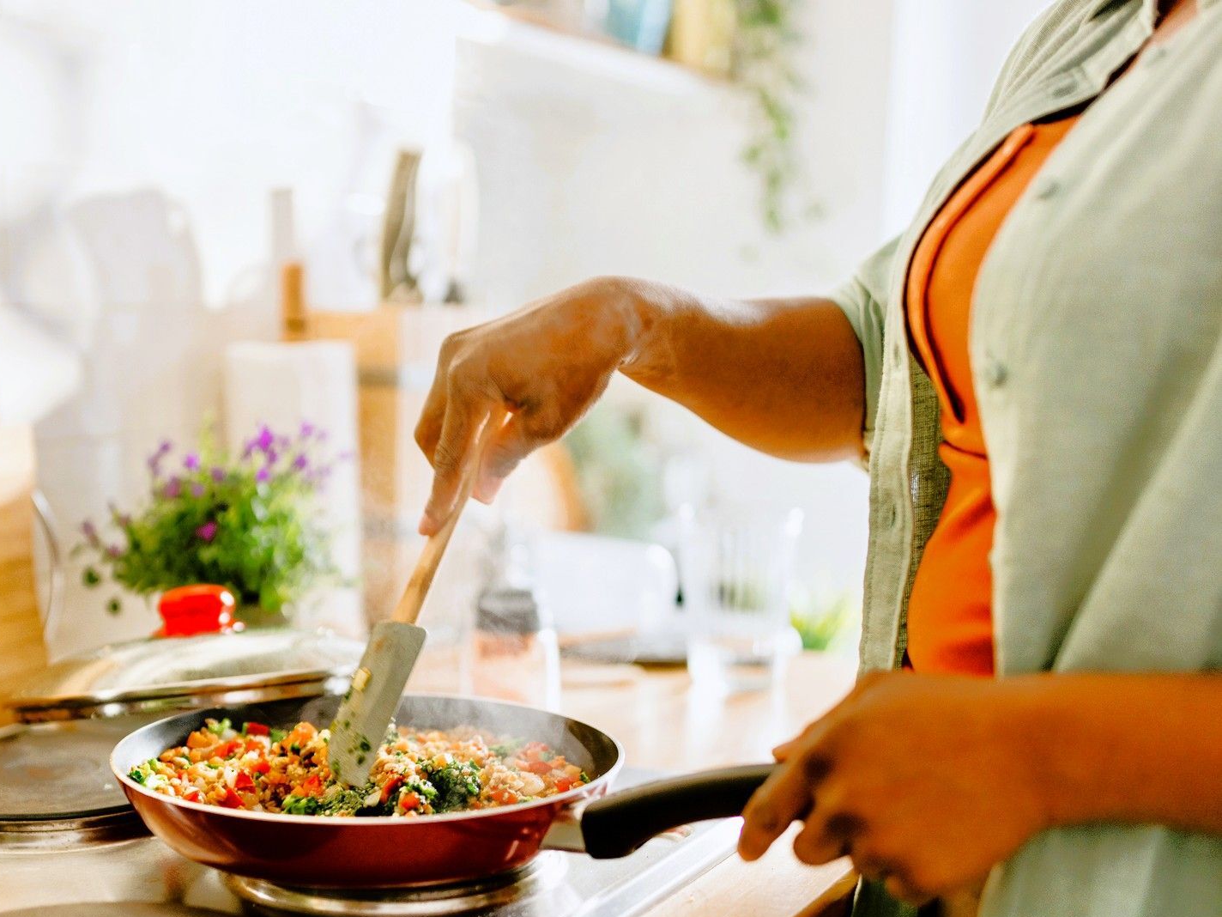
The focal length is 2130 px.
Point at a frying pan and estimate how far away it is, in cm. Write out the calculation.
Position in the image: (426, 833)
Edge pixels: (140, 808), (747, 798)
Size in pixels = √((747 − 140)² + (808 − 798)²) = 607 px
Physical size ≈ 29.3 cm
Distance = focal length × physical size ÷ size in pixels = 2130 × 29.3 ÷ 607 = 102.8 cm
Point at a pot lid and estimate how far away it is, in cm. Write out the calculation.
Position in the image: (190, 667)
Edge pixels: (9, 703), (362, 645)
Size in pixels = √((362 − 9)² + (703 − 645)²) = 358 px
Physical size ≈ 21.5 cm
Distance = focal length × physical size ÷ size in pixels = 2130 × 21.5 ÷ 358 = 127.9 cm
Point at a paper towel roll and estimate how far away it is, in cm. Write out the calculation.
Position in the image: (293, 403)
Edge pixels: (268, 342), (359, 610)
Size in pixels = √((359 − 268)² + (610 − 342)²) = 283 px
Physical size ≈ 21.9 cm
Distance = focal length × physical size ÷ size in pixels = 2130 × 21.9 ÷ 283 = 164.8 cm
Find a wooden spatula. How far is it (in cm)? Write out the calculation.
Position in the image: (394, 646)
Edge pixels: (339, 779), (498, 409)
Size in pixels = √((498 − 339)² + (779 − 409)²) = 403 px
Physical size ≈ 21.1 cm
Distance = focal length × physical size ÷ size in pixels = 2130 × 21.1 ÷ 403 = 111.5 cm
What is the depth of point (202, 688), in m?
1.269
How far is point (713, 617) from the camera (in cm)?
163.1
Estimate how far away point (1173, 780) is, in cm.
89.0
